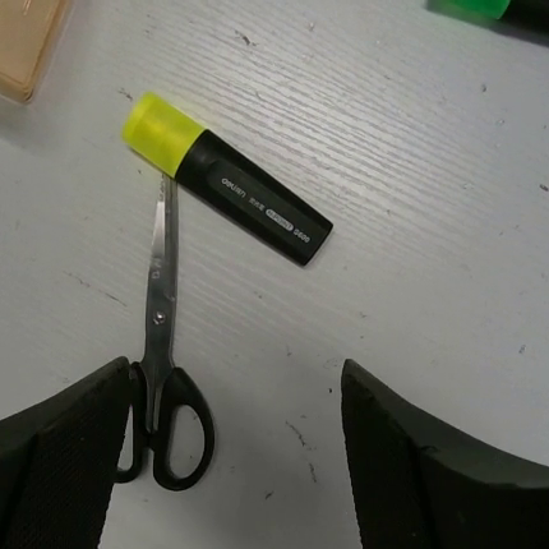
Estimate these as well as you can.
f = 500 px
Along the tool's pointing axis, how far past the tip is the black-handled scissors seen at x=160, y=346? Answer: 6.3 cm.
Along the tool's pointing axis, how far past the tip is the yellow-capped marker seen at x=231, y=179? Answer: 10.7 cm.
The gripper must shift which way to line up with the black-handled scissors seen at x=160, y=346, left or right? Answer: Left.
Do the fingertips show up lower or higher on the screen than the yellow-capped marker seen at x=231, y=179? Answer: Lower.
